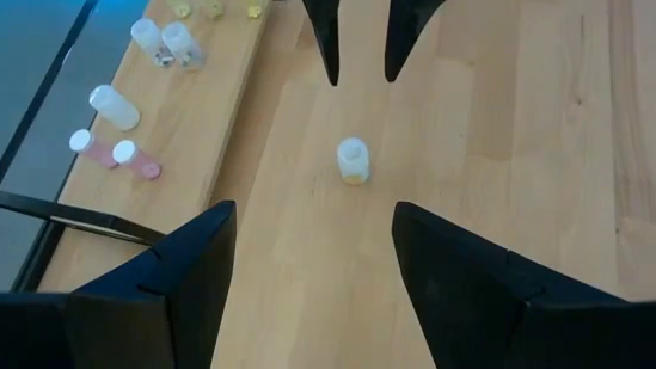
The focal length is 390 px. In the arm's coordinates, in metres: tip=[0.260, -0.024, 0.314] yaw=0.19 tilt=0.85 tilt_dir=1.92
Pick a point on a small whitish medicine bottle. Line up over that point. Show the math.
Small whitish medicine bottle: at (110, 104)
Going straight down, the gripper lands at: (349, 324)
Offset right in the image ≈ -0.260 m
Offset up in the image ≈ 0.238 m
Image right, in the arm's axes = (cos(yaw), sin(yaw)) = (cos(0.19), sin(0.19)) = (0.982, 0.189)
Image up, in the arm's axes = (-sin(yaw), cos(yaw)) = (-0.189, 0.982)
Move = offset right × image right + offset up × image up = -0.260 × (0.982, 0.189) + 0.238 × (-0.189, 0.982) = (-0.300, 0.185) m
Goal = tip + move = (0.260, -0.024) + (-0.300, 0.185) = (-0.040, 0.161) m
Length of the move = √((-0.300)² + 0.185²) = 0.352 m
Lined up before moving (within 0.02 m)? 0.352 ≥ 0.02, so no
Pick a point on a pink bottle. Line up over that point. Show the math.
Pink bottle: at (128, 154)
Going straight down, the gripper lands at: (349, 324)
Offset right in the image ≈ -0.218 m
Offset up in the image ≈ 0.163 m
Image right, in the arm's axes = (cos(yaw), sin(yaw)) = (cos(0.19), sin(0.19)) = (0.982, 0.189)
Image up, in the arm's axes = (-sin(yaw), cos(yaw)) = (-0.189, 0.982)
Move = offset right × image right + offset up × image up = -0.218 × (0.982, 0.189) + 0.163 × (-0.189, 0.982) = (-0.245, 0.119) m
Goal = tip + move = (0.260, -0.024) + (-0.245, 0.119) = (0.015, 0.095) m
Length of the move = √((-0.245)² + 0.119²) = 0.272 m
Lined up before moving (within 0.02 m)? 0.272 ≥ 0.02, so no
